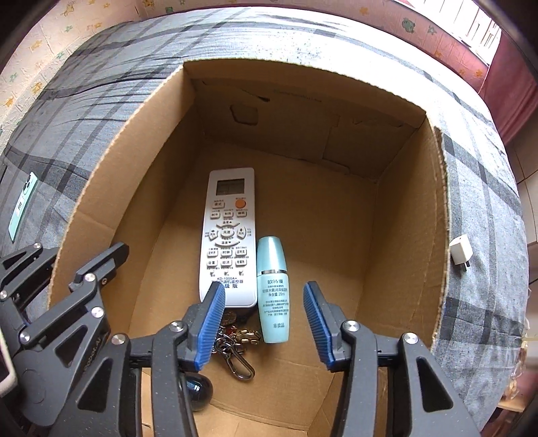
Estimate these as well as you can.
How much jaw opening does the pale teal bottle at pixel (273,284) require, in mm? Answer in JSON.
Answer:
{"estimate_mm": 24}
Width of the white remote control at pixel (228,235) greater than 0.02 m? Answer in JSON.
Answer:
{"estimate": true}
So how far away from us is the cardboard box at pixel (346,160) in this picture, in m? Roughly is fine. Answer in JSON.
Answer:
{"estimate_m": 0.19}
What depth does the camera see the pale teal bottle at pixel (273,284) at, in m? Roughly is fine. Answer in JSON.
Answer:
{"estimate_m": 0.16}
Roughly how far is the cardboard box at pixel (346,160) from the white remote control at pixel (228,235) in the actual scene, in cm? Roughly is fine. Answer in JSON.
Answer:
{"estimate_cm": 14}
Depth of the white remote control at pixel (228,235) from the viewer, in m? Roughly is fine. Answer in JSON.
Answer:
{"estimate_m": 0.17}
